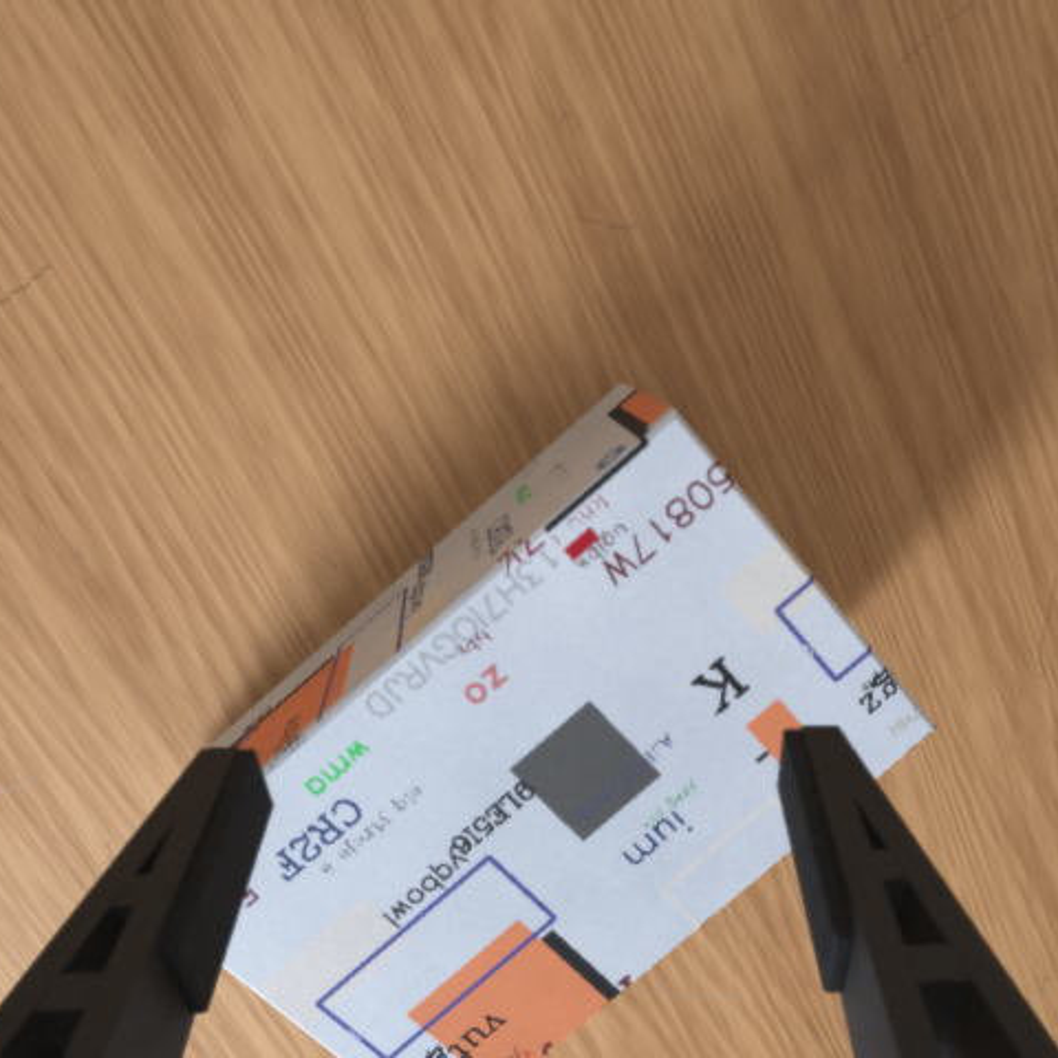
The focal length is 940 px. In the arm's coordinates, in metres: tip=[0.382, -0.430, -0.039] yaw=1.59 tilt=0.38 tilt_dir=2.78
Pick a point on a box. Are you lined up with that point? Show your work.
Box: at (545, 752)
Going straight down, the gripper lands at: (509, 696)
Error right in the picture: about 0.005 m
Error up in the picture: about -0.009 m
Picture right, in the arm's axes = (cos(yaw), sin(yaw)) = (cos(1.59), sin(1.59)) = (-0.019, 1.000)
Picture up, in the arm's axes = (-sin(yaw), cos(yaw)) = (-1.000, -0.019)
Move = error right * picture right + error up * picture up = 0.005 * (-0.019, 1.000) + (-0.009) * (-1.000, -0.019) = (0.009, 0.005) m
New position = tip + move = (0.382, -0.430) + (0.009, 0.005) = (0.391, -0.425) m
Distance to move = sqrt(0.009^2 + 0.005^2) = 0.010 m
Lined up (within 0.02 m)? 0.010 < 0.02, so yes
